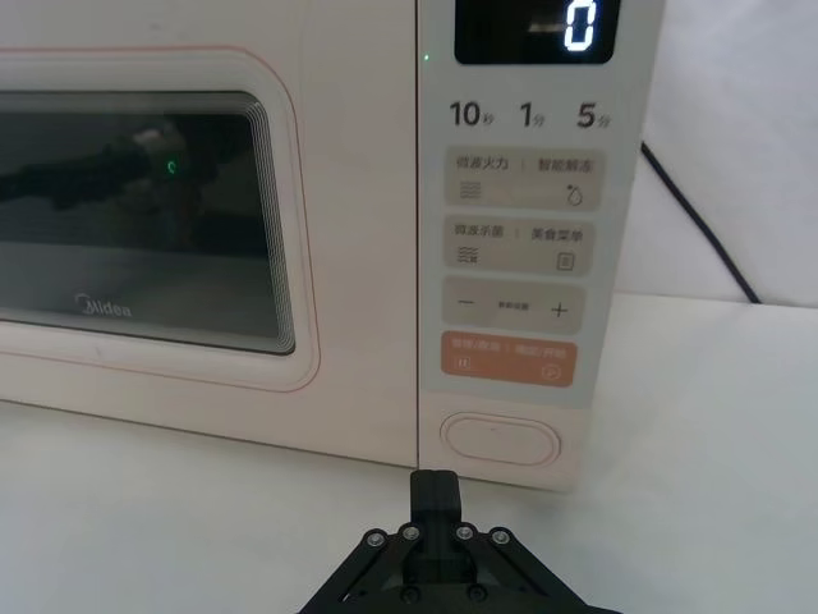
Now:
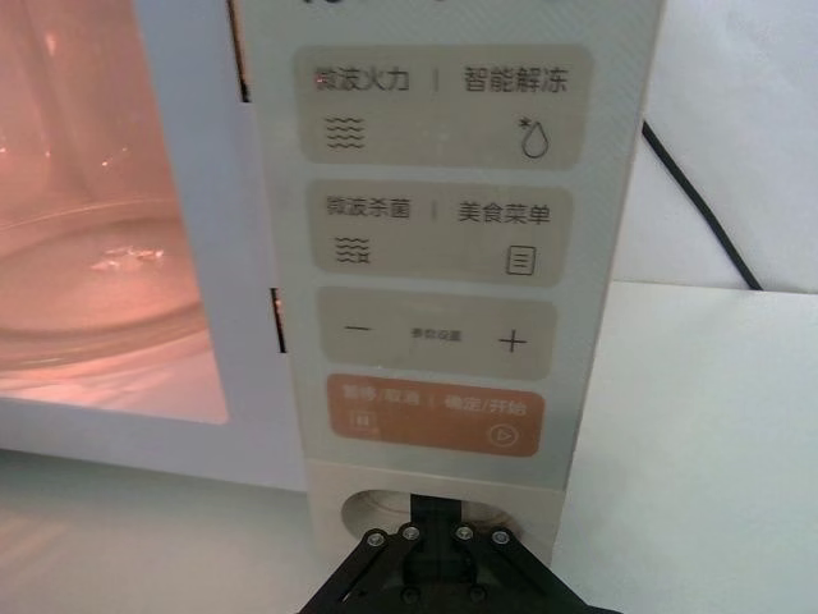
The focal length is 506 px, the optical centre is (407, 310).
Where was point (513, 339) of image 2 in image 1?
[559, 309]
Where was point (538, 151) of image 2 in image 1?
[577, 202]
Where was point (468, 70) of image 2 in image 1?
[540, 160]
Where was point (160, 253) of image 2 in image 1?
hidden
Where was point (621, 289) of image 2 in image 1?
[640, 300]
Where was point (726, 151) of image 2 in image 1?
[727, 188]
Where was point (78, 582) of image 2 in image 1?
[251, 481]
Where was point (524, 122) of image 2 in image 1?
[569, 186]
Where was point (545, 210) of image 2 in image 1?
[580, 233]
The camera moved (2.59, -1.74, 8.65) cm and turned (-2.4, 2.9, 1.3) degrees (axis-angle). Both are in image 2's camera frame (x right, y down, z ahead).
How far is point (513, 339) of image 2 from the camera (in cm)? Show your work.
Same point in image 1: (559, 309)
Lens distortion: small
Corrected for the turn = (559, 309) rotated by (2.4, -2.9, -1.3) degrees = (531, 285)
Shift in y = 285 - 339 = -54 px
Pixels from centre = 285 - 310 = -25 px
Depth = (focal length × move down - pixels from centre × move ahead) / shift = (506 × (-1.74) - (-25) × 8.65) / (-54) = (-880.44 - (-216.25)) / (-54) = -664.19 / (-54) = 12.3 cm
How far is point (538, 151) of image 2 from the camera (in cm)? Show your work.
Same point in image 1: (577, 202)
Lens distortion: small
Corrected for the turn = (577, 202) rotated by (2.4, -2.9, -1.3) degrees = (548, 178)
Shift in y = 178 - 151 = 27 px
Pixels from centre = 178 - 310 = -132 px
Depth = (focal length × move down - pixels from centre × move ahead) / shift = (506 × (-1.74) - (-132) × 8.65) / 27 = (-880.44 - (-1141.8)) / 27 = 261.36 / 27 = 9.7 cm
